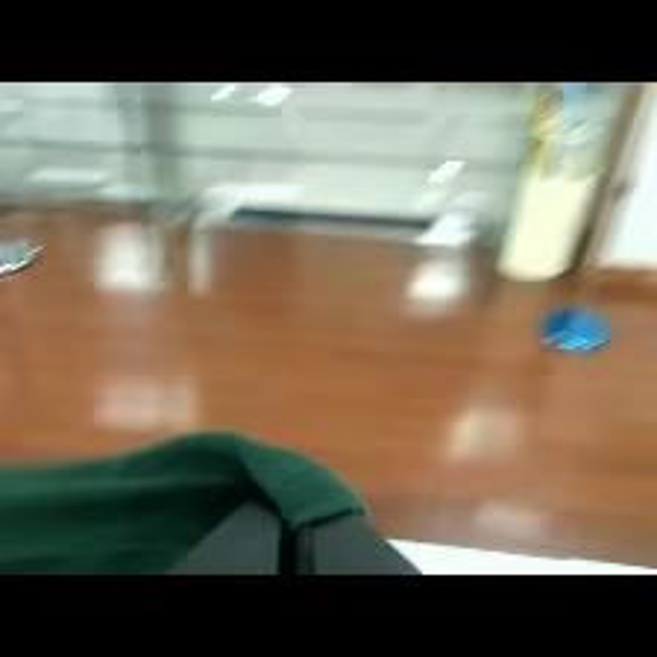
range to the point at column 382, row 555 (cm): 14
